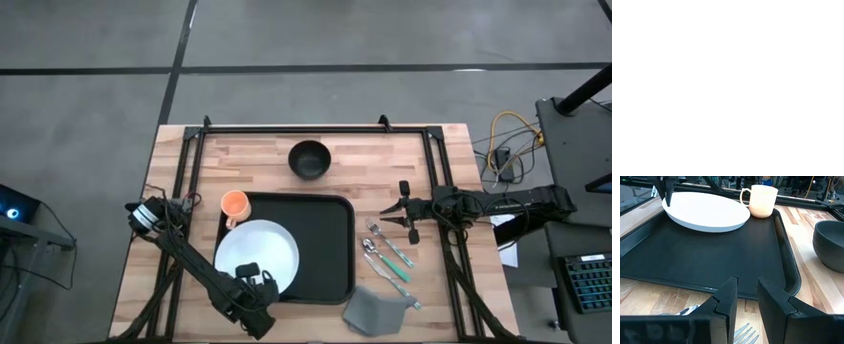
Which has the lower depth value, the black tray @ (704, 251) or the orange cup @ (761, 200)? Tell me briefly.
Going with the black tray.
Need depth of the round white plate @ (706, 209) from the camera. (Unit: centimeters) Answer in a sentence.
That's 53.7 centimeters.
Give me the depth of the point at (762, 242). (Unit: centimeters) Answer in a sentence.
The point at (762, 242) sits about 39.7 centimeters away.
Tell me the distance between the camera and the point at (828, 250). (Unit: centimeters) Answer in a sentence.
It's 28.6 centimeters away.
